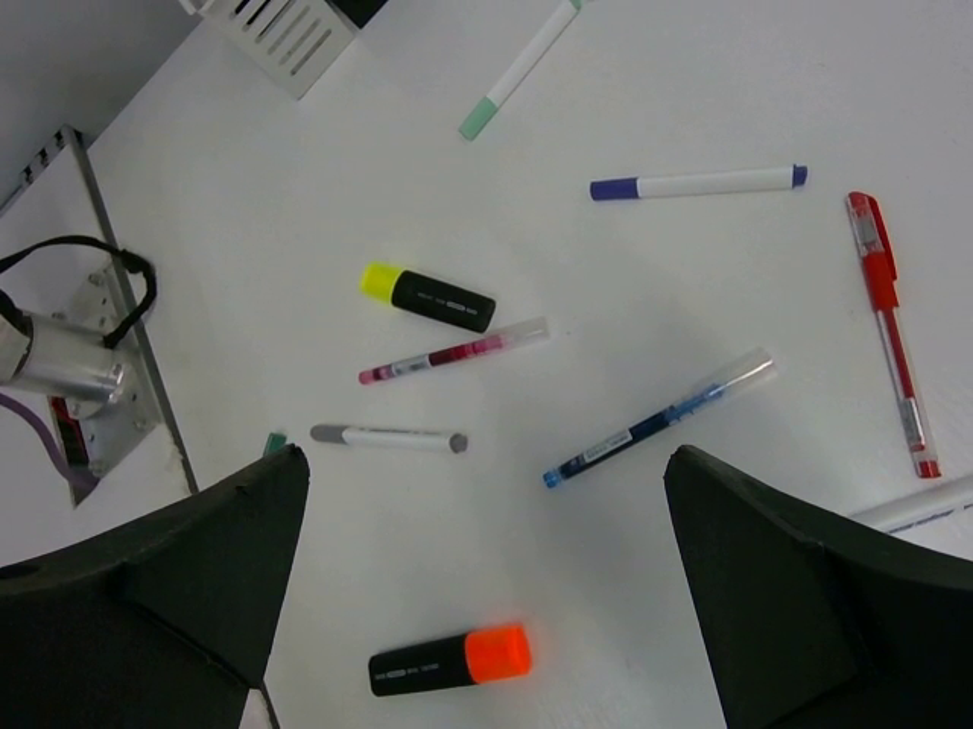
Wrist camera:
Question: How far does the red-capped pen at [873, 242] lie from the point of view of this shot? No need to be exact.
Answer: ~12 in.

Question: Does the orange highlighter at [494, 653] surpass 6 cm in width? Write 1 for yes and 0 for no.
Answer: 0

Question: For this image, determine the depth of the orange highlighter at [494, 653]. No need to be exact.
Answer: ~13 in.

